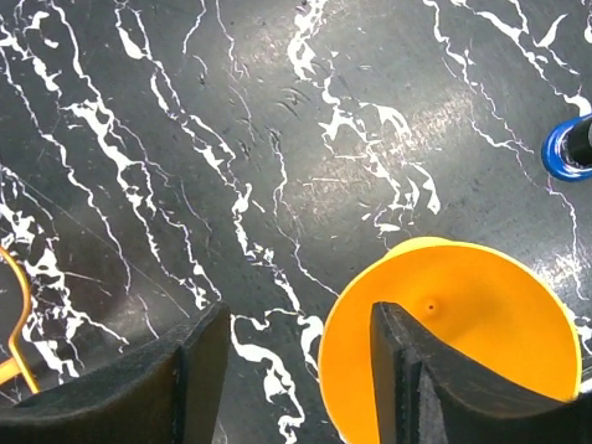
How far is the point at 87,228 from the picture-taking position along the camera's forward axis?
1.211 ft

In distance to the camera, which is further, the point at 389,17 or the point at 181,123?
the point at 181,123

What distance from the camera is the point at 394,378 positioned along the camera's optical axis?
0.333 feet

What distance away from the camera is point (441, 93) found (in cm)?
30.9

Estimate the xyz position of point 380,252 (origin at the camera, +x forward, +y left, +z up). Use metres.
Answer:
(0.318, -0.056, -0.020)

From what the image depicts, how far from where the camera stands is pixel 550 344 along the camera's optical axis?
0.155 m

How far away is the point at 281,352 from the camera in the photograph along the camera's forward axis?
334 mm

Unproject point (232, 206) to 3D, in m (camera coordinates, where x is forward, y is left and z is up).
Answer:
(0.342, 0.043, 0.010)

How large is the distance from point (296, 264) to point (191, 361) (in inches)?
9.17

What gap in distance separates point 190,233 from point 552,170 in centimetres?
24.1

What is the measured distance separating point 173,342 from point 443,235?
0.777 ft

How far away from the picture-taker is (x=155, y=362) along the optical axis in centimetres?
9.2

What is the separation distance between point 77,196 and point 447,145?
26.6cm

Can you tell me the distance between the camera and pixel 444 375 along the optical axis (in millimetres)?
84

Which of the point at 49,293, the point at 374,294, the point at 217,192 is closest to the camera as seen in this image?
the point at 374,294

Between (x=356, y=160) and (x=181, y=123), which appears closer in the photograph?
(x=356, y=160)

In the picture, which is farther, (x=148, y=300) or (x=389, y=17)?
(x=148, y=300)

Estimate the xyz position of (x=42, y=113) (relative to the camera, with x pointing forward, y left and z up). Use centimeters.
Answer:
(37.8, 18.7, 8.0)

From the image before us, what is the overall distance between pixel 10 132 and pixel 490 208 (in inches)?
13.88

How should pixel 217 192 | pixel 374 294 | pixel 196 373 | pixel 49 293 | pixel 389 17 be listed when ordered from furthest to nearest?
pixel 49 293
pixel 217 192
pixel 389 17
pixel 374 294
pixel 196 373

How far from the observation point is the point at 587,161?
0.250m

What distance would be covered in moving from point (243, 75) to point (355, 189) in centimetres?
10.9

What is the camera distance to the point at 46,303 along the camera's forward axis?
0.378 metres
